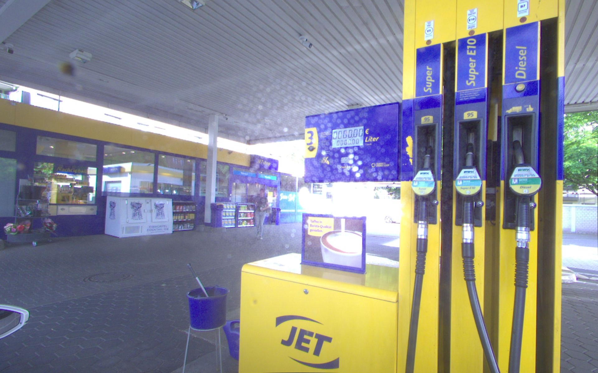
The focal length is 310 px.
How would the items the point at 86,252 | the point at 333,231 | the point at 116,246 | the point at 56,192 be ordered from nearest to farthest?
the point at 86,252 < the point at 116,246 < the point at 56,192 < the point at 333,231

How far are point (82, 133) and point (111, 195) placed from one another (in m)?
2.00

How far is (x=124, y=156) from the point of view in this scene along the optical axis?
43.3ft

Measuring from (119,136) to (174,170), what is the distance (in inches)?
303

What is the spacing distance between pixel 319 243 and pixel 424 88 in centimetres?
1007

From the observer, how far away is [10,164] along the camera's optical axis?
26.2 feet

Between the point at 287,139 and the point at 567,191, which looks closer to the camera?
the point at 567,191

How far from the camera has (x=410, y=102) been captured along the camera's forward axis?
3.79ft

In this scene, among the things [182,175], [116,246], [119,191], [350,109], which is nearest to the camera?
[350,109]

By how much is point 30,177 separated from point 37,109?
179cm

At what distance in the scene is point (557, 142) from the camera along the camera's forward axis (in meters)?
1.16

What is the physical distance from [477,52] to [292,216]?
58.2ft

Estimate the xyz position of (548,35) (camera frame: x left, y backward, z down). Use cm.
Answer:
(-91, -111, -55)

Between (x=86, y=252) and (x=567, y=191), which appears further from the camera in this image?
(x=86, y=252)

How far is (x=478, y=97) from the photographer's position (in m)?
1.27

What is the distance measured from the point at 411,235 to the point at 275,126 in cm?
892

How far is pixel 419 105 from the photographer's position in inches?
53.9

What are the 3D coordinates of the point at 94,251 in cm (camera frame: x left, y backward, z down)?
(485, -725, 136)

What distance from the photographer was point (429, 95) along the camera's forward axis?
3.78 feet

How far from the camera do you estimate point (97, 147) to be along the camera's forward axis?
35.7 feet

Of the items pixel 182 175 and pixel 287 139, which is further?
pixel 182 175

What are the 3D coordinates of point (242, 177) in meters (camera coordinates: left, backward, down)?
(2.83, -15.08, -0.71)

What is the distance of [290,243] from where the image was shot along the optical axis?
1079cm
